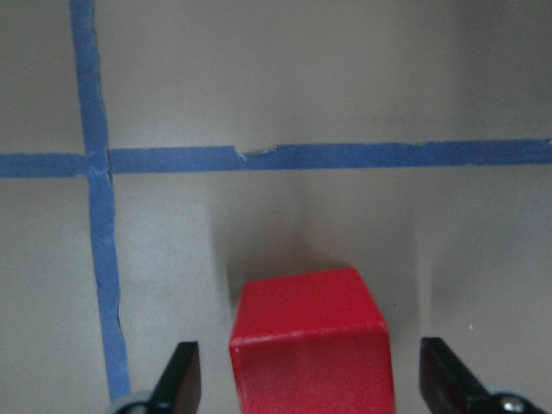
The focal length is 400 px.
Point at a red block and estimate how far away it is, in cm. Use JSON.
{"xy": [309, 341], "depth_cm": 11.7}
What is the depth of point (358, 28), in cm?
14.9
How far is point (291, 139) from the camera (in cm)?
15.7
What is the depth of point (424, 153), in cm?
15.8
